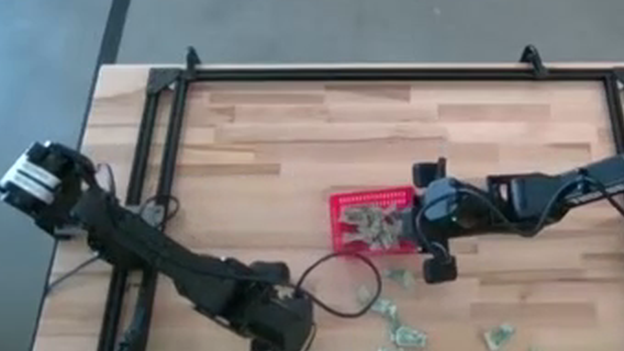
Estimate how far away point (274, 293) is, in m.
0.93
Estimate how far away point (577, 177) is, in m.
0.76
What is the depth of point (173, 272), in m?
0.71
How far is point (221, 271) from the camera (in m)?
0.74
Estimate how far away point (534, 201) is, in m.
0.79
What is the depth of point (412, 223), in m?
0.85
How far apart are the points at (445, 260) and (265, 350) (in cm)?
30.5
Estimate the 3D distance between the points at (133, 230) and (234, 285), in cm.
14.4
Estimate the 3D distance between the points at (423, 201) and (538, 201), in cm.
20.4
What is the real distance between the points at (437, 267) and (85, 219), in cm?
49.2
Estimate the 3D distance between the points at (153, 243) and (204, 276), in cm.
7.6
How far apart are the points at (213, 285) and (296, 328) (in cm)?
12.5
